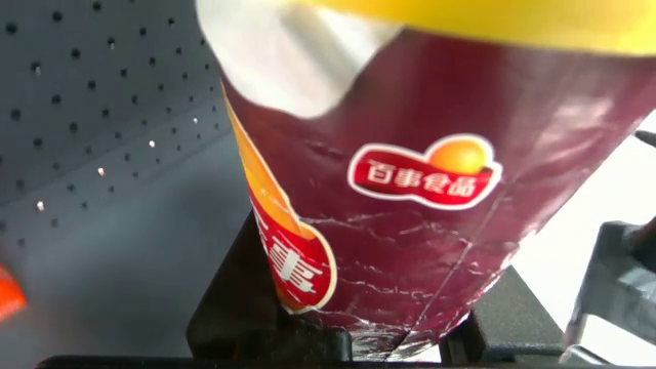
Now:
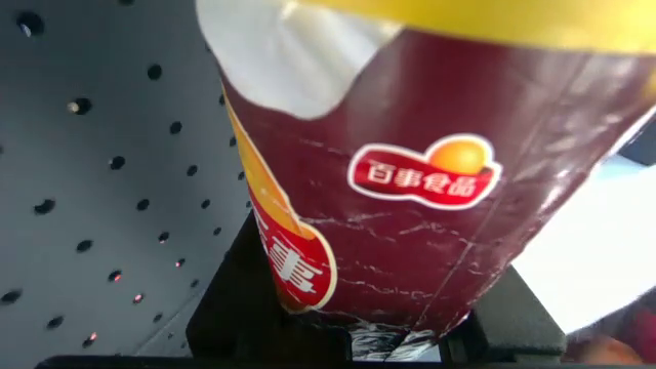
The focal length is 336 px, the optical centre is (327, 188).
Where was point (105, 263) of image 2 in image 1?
[87, 72]
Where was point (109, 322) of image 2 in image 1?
[86, 118]
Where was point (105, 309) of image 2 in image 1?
[85, 106]
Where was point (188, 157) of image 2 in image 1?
[140, 20]
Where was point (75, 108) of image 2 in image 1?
out of view
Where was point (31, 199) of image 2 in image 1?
[53, 9]
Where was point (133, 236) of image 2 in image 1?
[105, 61]
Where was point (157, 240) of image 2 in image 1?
[119, 72]
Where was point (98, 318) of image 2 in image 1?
[81, 111]
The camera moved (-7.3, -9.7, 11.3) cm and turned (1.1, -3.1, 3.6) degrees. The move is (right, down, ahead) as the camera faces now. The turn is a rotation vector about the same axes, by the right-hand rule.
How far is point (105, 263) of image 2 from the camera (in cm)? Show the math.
In image 1: (87, 72)
Lens distortion: small
Without the rotation = (87, 72) rotated by (-1.1, 3.1, -3.6) degrees = (109, 97)
Disparity in y = 97 - 263 = -166 px
Pixels from centre = 97 - 188 = -91 px
Depth = (focal length · move down - pixels from centre · move ahead) / disparity = (336 · (-9.7) - (-91) · 11.3) / (-166) = (-3259.2 - (-1028.3)) / (-166) = -2230.9 / (-166) = 13.4 cm
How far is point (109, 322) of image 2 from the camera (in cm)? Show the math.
In image 1: (86, 118)
Lens distortion: small
Without the rotation = (86, 118) rotated by (-1.1, 3.1, -3.6) degrees = (110, 141)
Disparity in y = 141 - 322 = -181 px
Pixels from centre = 141 - 188 = -47 px
Depth = (focal length · move down - pixels from centre · move ahead) / disparity = (336 · (-9.7) - (-47) · 11.3) / (-181) = (-3259.2 - (-531.1)) / (-181) = -2728.1 / (-181) = 15.1 cm
